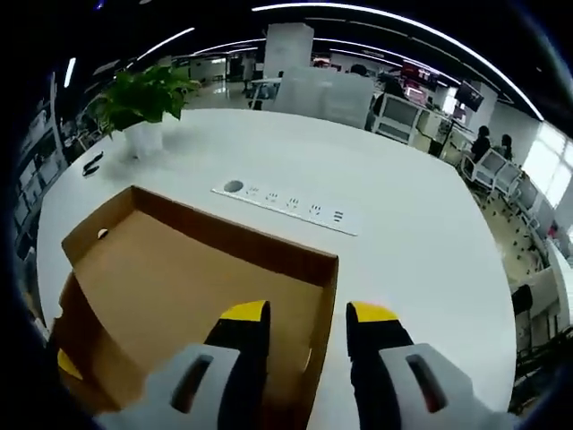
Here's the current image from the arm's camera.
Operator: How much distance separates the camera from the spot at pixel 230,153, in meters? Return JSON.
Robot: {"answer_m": 0.467}
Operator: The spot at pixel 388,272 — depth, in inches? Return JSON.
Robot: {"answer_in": 10.1}
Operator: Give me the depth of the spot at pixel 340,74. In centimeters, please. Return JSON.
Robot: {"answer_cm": 69.2}
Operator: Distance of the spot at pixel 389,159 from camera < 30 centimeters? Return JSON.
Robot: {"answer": false}
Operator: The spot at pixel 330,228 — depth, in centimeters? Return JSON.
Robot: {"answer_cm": 31.2}
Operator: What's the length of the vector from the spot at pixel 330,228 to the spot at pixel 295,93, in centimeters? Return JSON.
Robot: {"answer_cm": 79.9}
